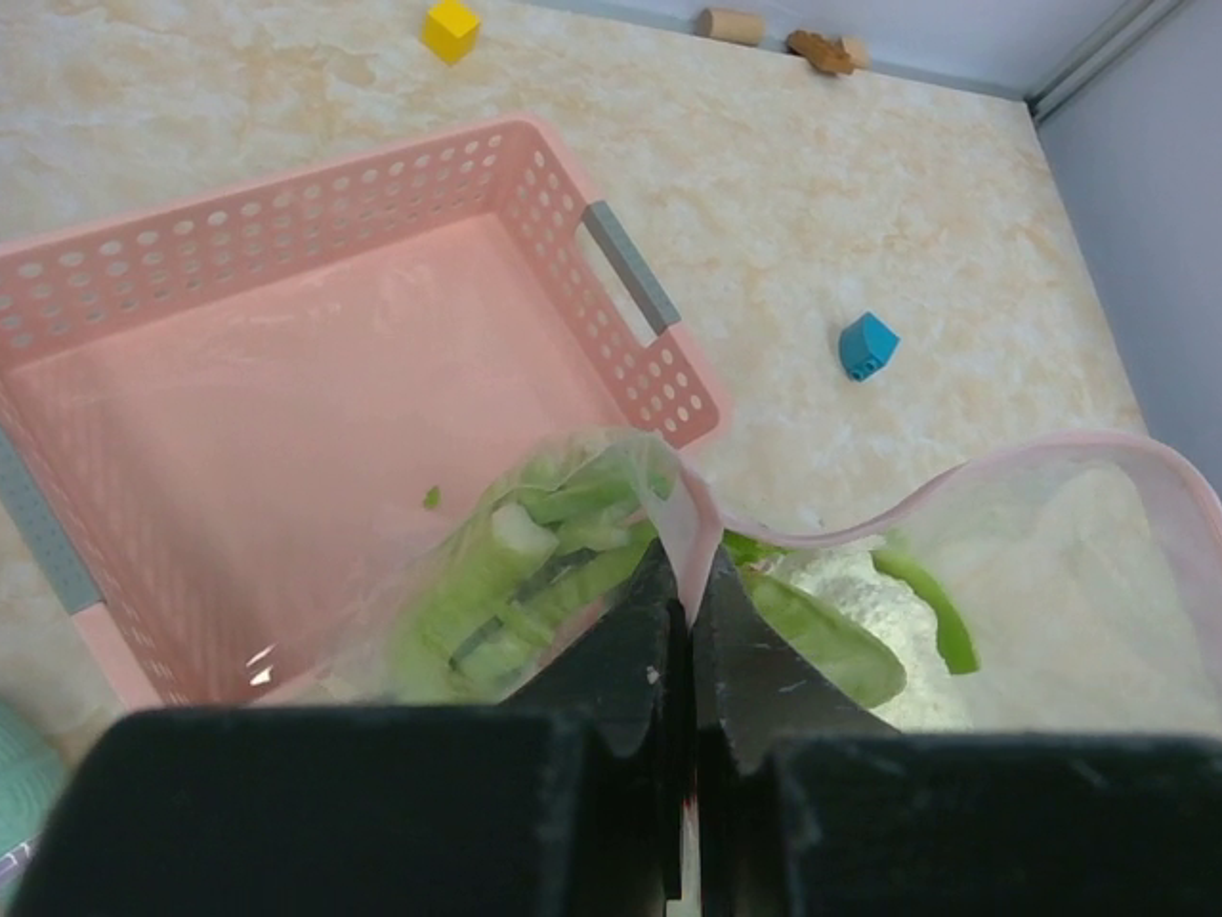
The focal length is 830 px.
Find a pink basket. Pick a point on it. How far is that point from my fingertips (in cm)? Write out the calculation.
Where the fingertips would meet: at (687, 566), depth ≈ 14.9 cm
Pink basket: at (283, 352), depth ≈ 43.2 cm
Forward = object depth - fingertip depth = 43.2 - 14.9 = 28.3 cm
Right of the fingertips ≈ -21.3 cm
Down from the fingertips ≈ -7.5 cm
Distance = √(forward² + right² + down²) = √(28.3² + (-21.3)² + (-7.5)²) = 36.2 cm
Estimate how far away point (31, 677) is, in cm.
34.6
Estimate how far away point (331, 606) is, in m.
0.403
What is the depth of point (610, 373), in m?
0.497
